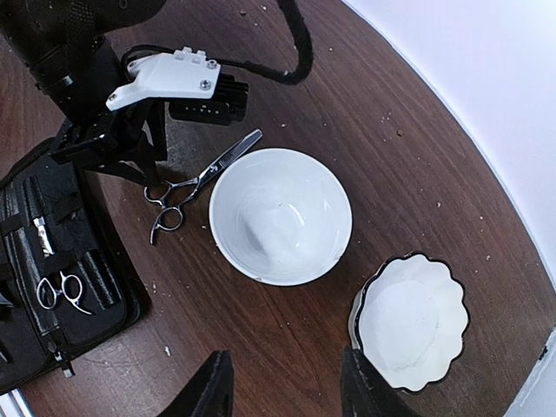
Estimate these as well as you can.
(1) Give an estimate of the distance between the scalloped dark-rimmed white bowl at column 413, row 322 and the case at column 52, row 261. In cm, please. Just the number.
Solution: 37.4
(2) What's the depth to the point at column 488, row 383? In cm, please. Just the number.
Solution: 28.0
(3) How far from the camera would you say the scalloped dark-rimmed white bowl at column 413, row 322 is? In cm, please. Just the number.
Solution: 28.1
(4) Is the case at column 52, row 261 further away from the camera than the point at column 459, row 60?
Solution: No.
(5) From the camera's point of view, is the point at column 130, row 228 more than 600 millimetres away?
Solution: No.
